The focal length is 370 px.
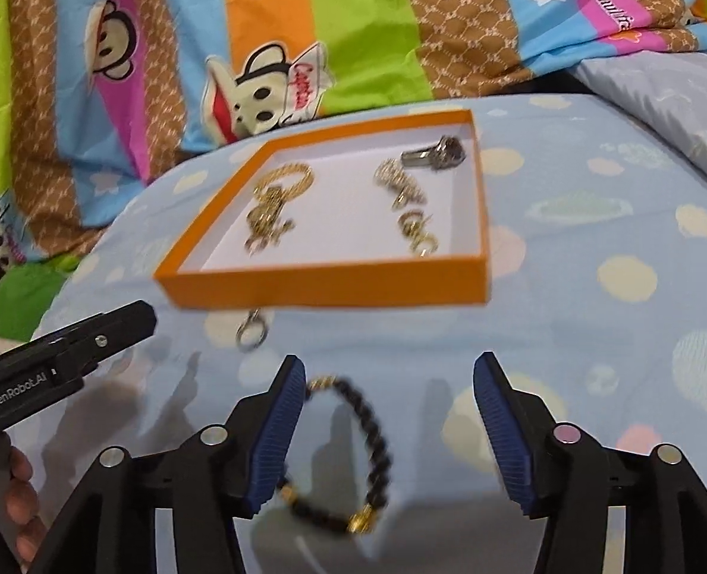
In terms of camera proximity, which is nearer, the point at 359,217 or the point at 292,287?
the point at 292,287

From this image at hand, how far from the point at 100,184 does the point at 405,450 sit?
0.700 m

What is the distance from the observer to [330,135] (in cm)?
34.0

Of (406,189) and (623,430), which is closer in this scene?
(623,430)

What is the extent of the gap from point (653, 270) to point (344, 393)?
0.176 m

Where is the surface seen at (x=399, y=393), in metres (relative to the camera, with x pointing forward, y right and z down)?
(0.154, 0.019, 0.046)

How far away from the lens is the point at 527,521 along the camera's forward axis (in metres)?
0.100

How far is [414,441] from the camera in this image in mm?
137

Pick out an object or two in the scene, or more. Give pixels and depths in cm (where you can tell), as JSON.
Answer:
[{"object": "black bead bracelet", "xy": [369, 443]}, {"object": "pearl bracelet", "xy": [399, 185]}, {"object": "silver watch", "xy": [437, 152], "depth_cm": 27.8}, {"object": "gold watch", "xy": [273, 205], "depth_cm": 28.7}, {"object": "silver ring", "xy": [250, 334]}, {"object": "orange tray", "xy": [327, 289], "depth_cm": 18.9}]

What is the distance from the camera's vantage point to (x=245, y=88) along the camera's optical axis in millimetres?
474

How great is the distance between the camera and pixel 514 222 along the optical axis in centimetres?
21.1

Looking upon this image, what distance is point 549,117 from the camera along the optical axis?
0.311m

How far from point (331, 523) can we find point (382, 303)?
10.9cm

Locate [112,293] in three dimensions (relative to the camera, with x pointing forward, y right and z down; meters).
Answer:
(0.293, -0.227, 0.009)

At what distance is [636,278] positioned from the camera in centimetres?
15.3

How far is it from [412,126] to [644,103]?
9.48 inches

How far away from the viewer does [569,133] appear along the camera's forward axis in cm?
28.0

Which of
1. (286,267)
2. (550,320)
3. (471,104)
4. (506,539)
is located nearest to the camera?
(506,539)
